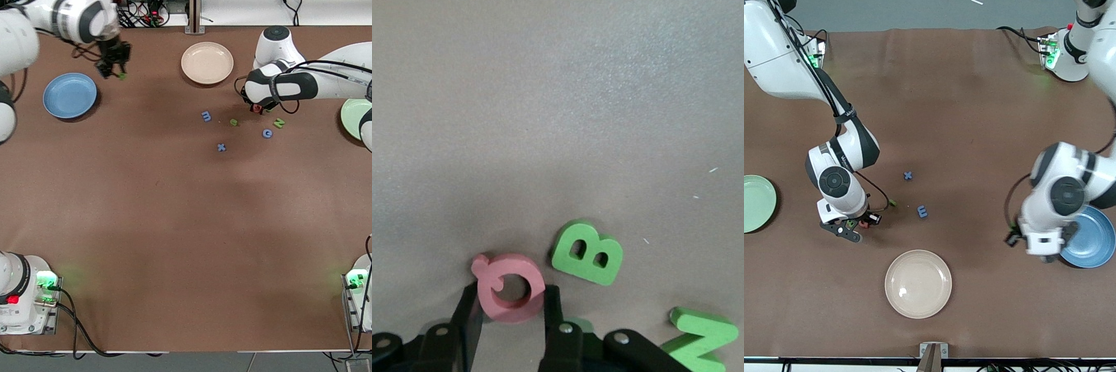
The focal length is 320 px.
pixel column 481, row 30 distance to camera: 14.0 cm
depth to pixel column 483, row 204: 14.9 cm
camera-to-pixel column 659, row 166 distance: 15.6 cm
